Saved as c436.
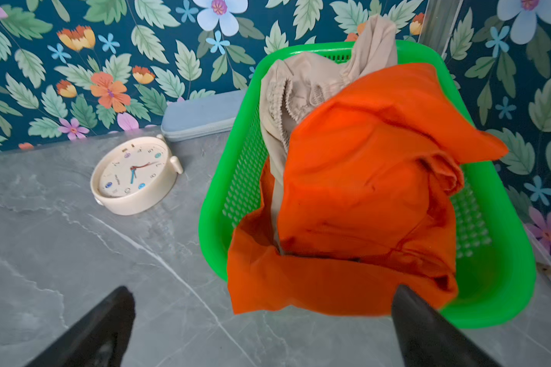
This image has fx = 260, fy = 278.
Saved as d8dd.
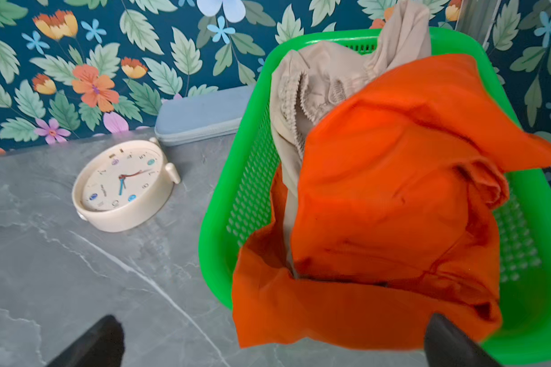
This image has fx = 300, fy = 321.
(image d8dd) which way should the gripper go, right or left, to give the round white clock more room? right
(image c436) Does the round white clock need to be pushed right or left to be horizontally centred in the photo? right
